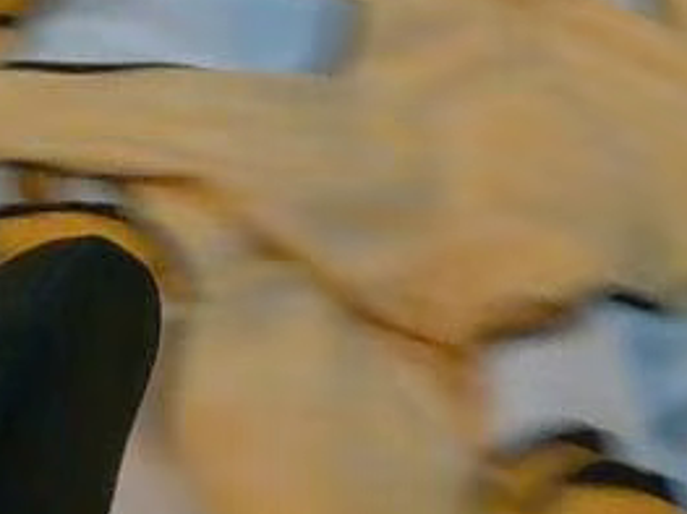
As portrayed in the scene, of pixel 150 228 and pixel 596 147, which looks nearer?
pixel 150 228

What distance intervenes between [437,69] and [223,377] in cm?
16.6

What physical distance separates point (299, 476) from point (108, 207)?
0.342 ft

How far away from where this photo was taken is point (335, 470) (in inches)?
11.45

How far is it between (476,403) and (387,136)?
12.0cm

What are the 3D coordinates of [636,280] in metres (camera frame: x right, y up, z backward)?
(0.084, -0.007, -0.306)

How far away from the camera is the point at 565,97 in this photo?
39.8 centimetres

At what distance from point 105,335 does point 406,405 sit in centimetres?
21.4

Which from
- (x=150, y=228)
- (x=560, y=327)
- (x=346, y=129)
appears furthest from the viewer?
(x=346, y=129)

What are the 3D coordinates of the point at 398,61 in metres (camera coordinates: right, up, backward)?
(0.021, 0.075, -0.412)

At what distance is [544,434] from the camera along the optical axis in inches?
10.85

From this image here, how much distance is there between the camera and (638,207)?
362 mm

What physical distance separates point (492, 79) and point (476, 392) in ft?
0.502

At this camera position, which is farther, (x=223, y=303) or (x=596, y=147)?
(x=596, y=147)

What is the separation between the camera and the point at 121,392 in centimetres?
9.7

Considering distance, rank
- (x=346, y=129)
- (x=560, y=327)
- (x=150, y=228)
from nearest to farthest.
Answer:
(x=560, y=327) → (x=150, y=228) → (x=346, y=129)

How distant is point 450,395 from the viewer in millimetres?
304

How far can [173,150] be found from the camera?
347 mm

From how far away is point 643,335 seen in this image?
11.45 inches

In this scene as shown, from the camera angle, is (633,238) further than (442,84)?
No

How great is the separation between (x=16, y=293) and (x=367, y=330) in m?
0.232

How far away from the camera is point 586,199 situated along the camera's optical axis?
353 mm

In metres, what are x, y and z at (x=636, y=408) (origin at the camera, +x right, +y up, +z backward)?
(0.074, -0.039, -0.270)
